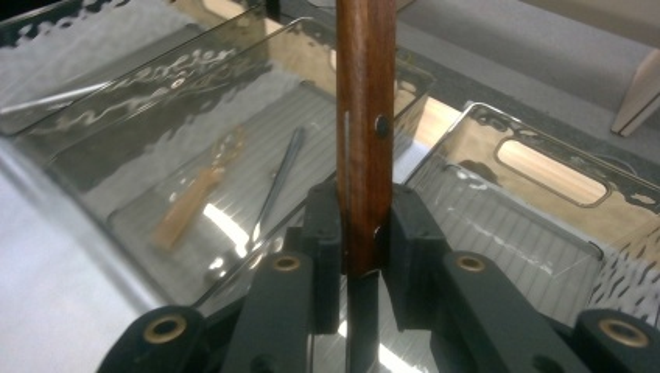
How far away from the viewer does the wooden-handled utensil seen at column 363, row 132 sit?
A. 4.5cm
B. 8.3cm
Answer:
B
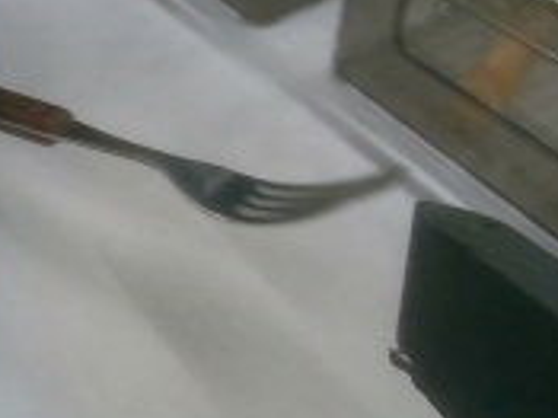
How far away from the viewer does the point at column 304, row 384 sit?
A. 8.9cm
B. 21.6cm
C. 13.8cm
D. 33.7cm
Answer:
B
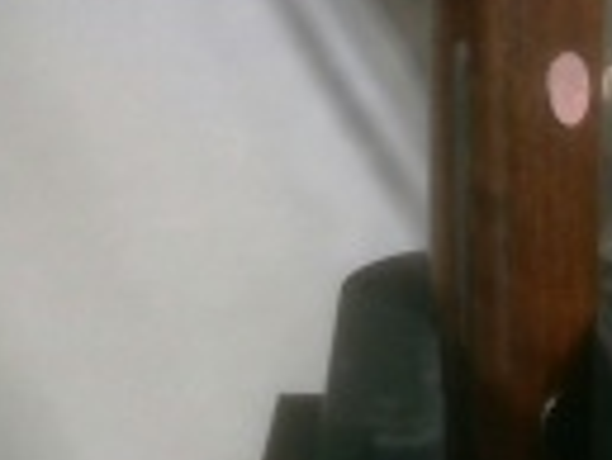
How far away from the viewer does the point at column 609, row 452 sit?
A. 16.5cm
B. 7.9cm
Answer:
B
